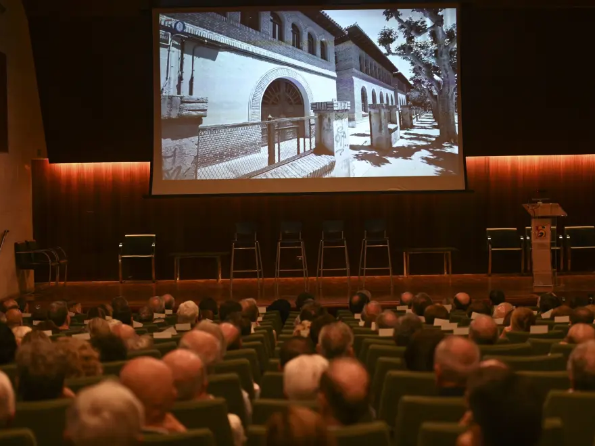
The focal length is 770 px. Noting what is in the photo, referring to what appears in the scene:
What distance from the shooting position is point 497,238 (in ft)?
39.7

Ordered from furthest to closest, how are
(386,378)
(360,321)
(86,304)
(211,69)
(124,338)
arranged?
(211,69), (86,304), (360,321), (124,338), (386,378)

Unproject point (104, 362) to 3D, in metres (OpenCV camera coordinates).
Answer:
(-0.88, 0.64, 3.52)

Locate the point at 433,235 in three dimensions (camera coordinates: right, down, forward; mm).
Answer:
(2256, 207, 12651)

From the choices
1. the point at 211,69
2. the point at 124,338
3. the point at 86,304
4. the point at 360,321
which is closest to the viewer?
the point at 124,338

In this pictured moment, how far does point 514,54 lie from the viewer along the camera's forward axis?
479 inches

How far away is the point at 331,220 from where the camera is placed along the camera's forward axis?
11.9 m

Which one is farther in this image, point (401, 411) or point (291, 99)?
point (291, 99)

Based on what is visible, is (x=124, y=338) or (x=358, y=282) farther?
(x=358, y=282)

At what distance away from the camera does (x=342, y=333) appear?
11.1ft

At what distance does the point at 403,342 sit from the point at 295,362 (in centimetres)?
152

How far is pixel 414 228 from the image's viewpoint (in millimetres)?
12632

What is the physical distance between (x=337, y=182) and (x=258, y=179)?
118cm

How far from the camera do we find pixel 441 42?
454 inches

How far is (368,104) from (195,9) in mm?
2931

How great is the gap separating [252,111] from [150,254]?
2718 millimetres

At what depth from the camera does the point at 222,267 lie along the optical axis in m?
12.5

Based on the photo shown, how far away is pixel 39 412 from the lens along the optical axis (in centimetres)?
236

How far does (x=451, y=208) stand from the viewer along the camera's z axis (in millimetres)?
12647

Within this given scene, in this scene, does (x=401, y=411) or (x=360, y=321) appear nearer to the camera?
(x=401, y=411)

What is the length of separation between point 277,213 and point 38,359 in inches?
400

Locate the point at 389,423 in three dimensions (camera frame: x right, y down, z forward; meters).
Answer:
(0.36, 0.79, 3.01)

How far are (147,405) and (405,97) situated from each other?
10186 mm
